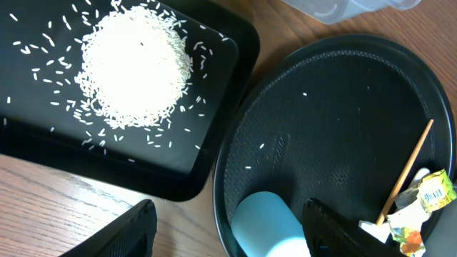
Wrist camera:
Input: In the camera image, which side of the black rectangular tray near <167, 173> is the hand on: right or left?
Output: Right.
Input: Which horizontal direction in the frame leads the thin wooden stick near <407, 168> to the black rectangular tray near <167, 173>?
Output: Left.
